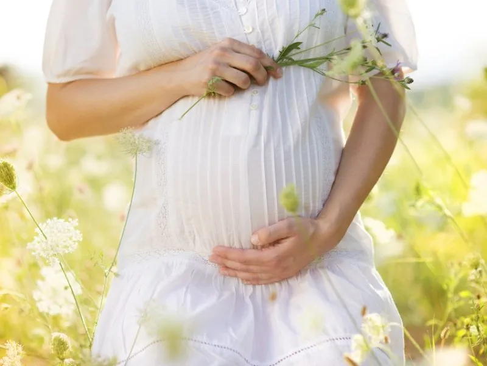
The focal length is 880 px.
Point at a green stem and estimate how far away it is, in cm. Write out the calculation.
Pixel: (115, 255)
Edge pixels: (93, 332), (135, 157)
Apparent size = √((135 - 93)² + (332 - 157)²) = 180 px
Physical size ≈ 25.0 cm
Depth = focal length · physical size / apparent size = 880 · 25.0 / 180 = 122.2 cm
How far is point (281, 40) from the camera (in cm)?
127.9
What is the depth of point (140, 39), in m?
1.314
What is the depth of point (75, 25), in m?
1.377
